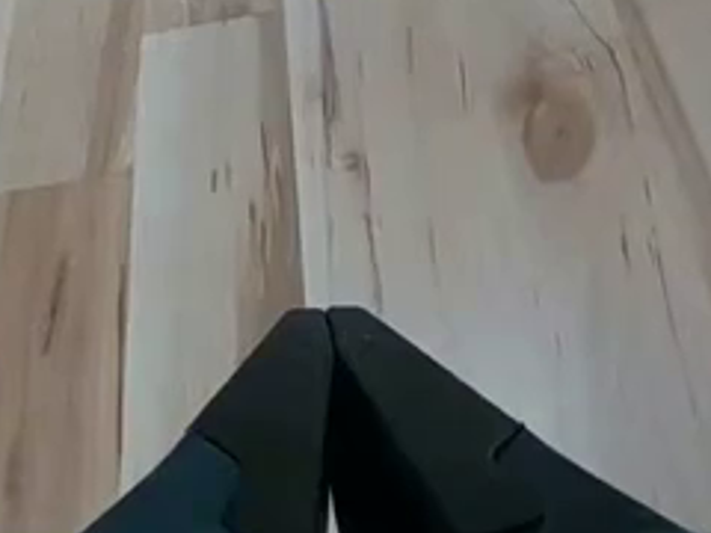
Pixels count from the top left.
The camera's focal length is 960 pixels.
What's the distance to pixel [700, 105] from the camera position? Report lengths in centimeters.
=> 23.8 cm.
does pixel [472, 413] sit further than 5 cm away from the lens
Answer yes or no.
=> yes
Can you tell how far pixel [362, 392] is from the camera? Report lengths in centimeters.
=> Somewhere near 8.5 cm.
camera to pixel [579, 451] distance pls
Report lengths in centimeters.
=> About 20.2 cm.
Could you work out the distance between pixel [700, 105] and pixel [490, 507]? Report lengths in centimeters.
=> That's roughly 19.6 cm.
Straight-line distance, pixel [472, 413] to pixel [422, 22]? Report lengths in centimeters.
=> That's roughly 20.0 cm.
